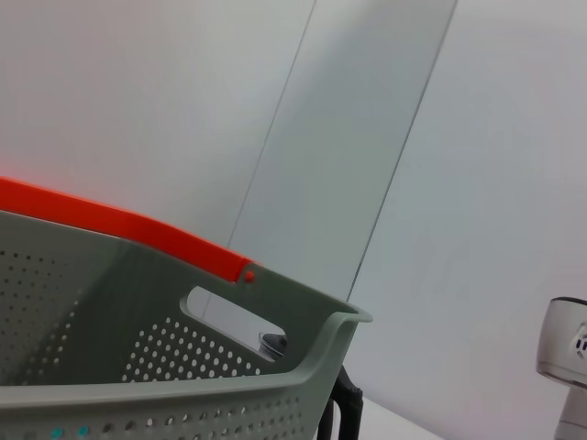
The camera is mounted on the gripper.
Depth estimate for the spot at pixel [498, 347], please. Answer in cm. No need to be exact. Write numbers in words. eighty-five centimetres
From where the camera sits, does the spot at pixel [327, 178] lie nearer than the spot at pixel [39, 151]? nope
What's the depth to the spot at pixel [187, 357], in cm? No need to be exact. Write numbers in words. forty-six centimetres
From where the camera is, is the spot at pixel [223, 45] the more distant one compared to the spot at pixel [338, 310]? yep
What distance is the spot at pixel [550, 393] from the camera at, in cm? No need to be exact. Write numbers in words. eighty-two centimetres
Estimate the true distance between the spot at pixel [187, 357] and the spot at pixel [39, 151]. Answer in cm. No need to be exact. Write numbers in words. twenty centimetres
